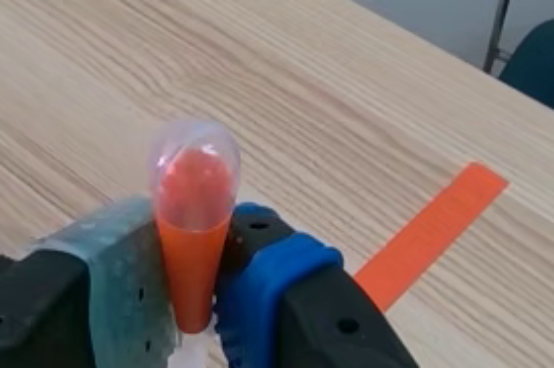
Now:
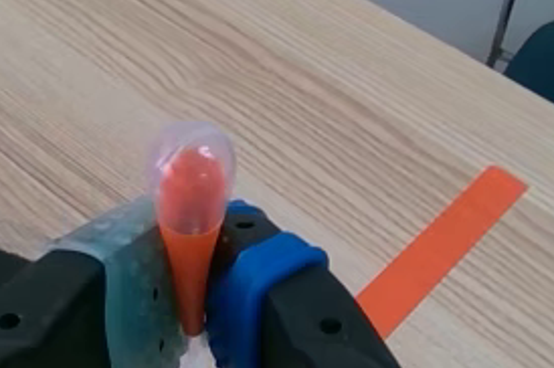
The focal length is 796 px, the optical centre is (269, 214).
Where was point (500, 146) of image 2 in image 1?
[483, 144]
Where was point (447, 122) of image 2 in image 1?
[430, 120]
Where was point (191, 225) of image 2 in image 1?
moved
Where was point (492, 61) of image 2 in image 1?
[489, 61]
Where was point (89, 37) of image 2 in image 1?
[78, 41]
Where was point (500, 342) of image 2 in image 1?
[478, 336]
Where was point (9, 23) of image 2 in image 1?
out of view
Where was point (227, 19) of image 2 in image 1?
[213, 22]
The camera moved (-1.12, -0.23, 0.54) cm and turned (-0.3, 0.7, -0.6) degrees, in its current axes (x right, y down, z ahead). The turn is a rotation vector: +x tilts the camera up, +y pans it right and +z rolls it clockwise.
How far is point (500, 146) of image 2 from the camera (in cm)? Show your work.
Match in image 1: (483, 144)
Lens distortion: small
With the camera's turn undone = (483, 144) rotated by (0.3, -0.7, 0.6) degrees = (473, 142)
Parallax in x = 473 - 500 = -27 px
Pixels from centre = 473 - 269 = 204 px
Depth = (focal length * move right - pixels from centre * move ahead) / parallax = (796 * (-1.12) - 204 * 0.54) / (-27) = (-891.52 - 110.16) / (-27) = -1001.68 / (-27) = 37.1 cm
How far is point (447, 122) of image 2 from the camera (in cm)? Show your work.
Match in image 1: (430, 120)
Lens distortion: small
With the camera's turn undone = (430, 120) rotated by (0.3, -0.7, 0.6) degrees = (421, 118)
Parallax in x = 421 - 447 = -26 px
Pixels from centre = 421 - 269 = 152 px
Depth = (focal length * move right - pixels from centre * move ahead) / parallax = (796 * (-1.12) - 152 * 0.54) / (-26) = (-891.52 - 82.08) / (-26) = -973.6 / (-26) = 37.4 cm
